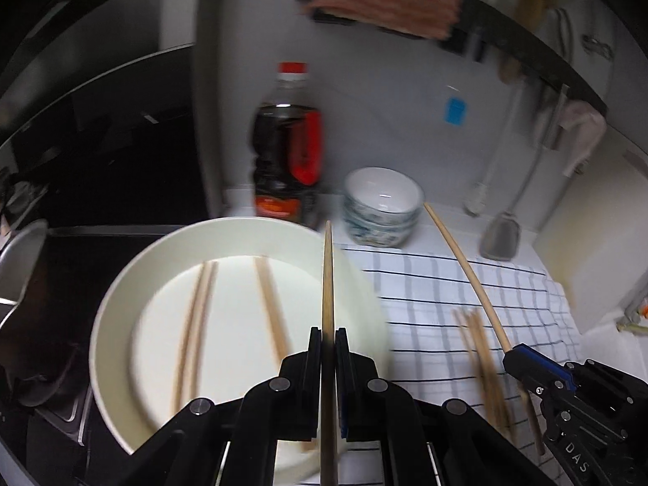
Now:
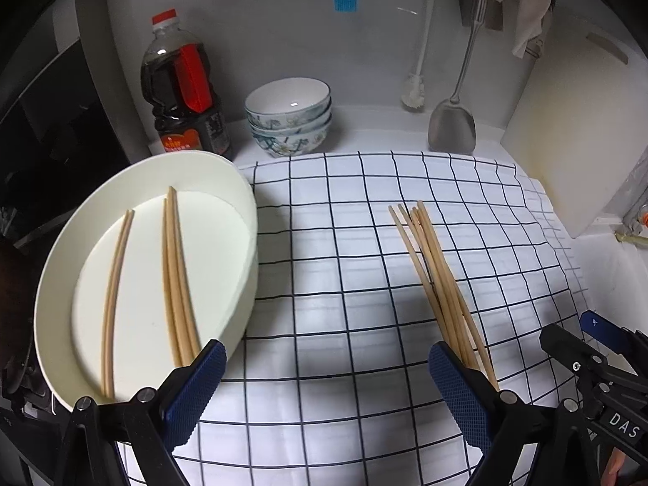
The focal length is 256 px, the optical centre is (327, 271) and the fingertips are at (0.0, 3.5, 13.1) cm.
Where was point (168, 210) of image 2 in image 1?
[262, 276]
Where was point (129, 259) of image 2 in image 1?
[216, 316]
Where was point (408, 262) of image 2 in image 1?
[466, 358]
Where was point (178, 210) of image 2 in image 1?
[273, 279]
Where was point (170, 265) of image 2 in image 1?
[275, 336]
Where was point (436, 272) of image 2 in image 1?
[485, 367]
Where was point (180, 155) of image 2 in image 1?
[285, 226]
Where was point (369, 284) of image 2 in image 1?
[438, 375]
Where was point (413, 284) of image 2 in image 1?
[469, 376]
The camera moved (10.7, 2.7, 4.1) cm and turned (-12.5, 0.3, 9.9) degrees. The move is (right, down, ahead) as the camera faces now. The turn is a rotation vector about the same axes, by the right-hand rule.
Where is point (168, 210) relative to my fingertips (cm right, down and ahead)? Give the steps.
Same point in image 1: (262, 276)
Lens distortion: too large to triangulate
Depth ≈ 25.7 cm
Right of the camera ≈ -19.1 cm
Down from the camera ≈ -7.2 cm
Offset = (right, down, depth) - fingertips = (-19.1, -7.2, 25.7) - (0.0, 3.5, 13.1) = (-19.1, -10.7, 12.6) cm
Would closing now pinch that exact spot? no
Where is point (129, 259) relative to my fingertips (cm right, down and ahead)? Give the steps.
Same point in image 1: (216, 316)
Lens distortion: too large to triangulate
Depth ≈ 22.9 cm
Right of the camera ≈ -22.8 cm
Down from the camera ≈ -1.3 cm
Offset = (right, down, depth) - fingertips = (-22.8, -1.3, 22.9) - (0.0, 3.5, 13.1) = (-22.8, -4.8, 9.8) cm
Would closing now pinch that exact spot? no
